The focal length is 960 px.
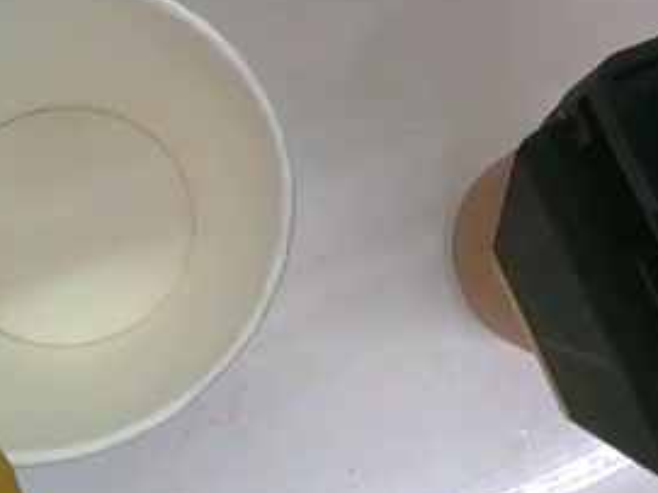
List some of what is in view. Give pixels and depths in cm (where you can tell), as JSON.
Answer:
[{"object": "open paper cup", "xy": [20, 212], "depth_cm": 26.2}, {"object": "brown coffee", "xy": [481, 261]}]

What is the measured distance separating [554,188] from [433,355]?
0.17 m

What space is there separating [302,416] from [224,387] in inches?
0.99

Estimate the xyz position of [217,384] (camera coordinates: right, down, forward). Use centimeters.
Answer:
(-3.2, 4.0, 29.7)

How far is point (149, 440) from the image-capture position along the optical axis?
293 millimetres

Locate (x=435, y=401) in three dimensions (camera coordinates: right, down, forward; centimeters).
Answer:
(3.5, 4.9, 31.1)

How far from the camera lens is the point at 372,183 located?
309 millimetres

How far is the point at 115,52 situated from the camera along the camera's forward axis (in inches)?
8.30

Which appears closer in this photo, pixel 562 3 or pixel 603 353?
pixel 603 353

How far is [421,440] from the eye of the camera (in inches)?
12.18

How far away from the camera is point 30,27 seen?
199 mm

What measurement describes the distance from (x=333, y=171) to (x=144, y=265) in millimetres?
69

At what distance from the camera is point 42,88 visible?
0.793 feet

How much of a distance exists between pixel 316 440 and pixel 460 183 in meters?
0.09

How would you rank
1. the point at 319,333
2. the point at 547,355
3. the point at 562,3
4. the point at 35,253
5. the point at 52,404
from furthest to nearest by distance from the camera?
the point at 562,3 > the point at 319,333 > the point at 35,253 > the point at 52,404 > the point at 547,355

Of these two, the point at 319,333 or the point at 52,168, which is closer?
the point at 52,168

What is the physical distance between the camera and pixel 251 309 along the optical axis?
0.601 ft

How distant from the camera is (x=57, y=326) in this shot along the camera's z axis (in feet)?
0.86
